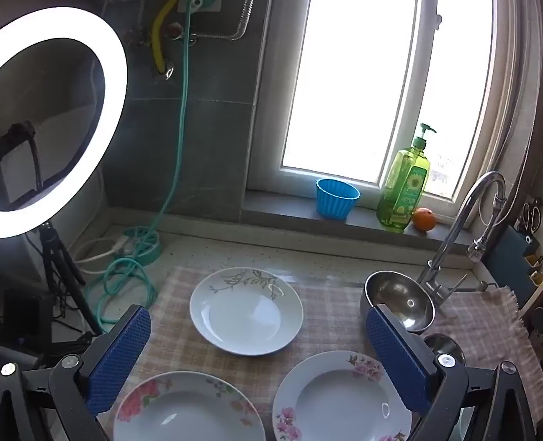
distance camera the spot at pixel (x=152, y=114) About 46.7 cm.
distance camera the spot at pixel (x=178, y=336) About 34.3 cm.
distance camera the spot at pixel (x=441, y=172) About 72.0 cm.
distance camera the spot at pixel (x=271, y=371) About 32.3 cm.
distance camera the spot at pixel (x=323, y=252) About 63.2 cm.
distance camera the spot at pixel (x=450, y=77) About 54.3 cm.
